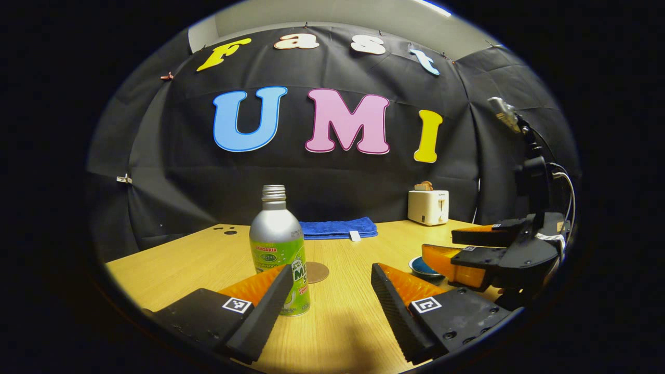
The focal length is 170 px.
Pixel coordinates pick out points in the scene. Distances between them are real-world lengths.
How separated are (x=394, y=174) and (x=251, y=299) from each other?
69.4 centimetres

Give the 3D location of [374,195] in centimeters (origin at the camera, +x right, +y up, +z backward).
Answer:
(17.9, -2.9, -67.6)

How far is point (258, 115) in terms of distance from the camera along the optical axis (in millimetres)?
524

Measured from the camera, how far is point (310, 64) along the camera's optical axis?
512 mm

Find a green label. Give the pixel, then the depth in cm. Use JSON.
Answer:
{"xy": [279, 249], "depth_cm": 14.2}

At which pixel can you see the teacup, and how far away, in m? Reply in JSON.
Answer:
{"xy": [417, 265], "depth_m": 0.222}

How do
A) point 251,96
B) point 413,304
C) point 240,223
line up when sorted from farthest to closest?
point 240,223 → point 251,96 → point 413,304

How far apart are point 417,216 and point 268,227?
66.6 cm

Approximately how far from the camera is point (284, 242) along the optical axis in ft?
0.478

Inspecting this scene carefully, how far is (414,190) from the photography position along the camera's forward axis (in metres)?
0.705

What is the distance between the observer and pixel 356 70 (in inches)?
21.44

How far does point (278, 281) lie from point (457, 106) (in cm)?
106.9

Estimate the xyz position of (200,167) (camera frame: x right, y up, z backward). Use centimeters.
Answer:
(-53.8, 10.2, -52.3)

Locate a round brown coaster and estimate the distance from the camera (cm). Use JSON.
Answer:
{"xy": [315, 271], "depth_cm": 29.4}

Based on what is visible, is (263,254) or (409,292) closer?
(409,292)

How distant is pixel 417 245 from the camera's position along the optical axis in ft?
1.324

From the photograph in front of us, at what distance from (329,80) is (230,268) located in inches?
30.37

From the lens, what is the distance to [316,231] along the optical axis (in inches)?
21.40

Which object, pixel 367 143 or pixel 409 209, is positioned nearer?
pixel 367 143

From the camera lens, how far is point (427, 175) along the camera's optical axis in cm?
68.1
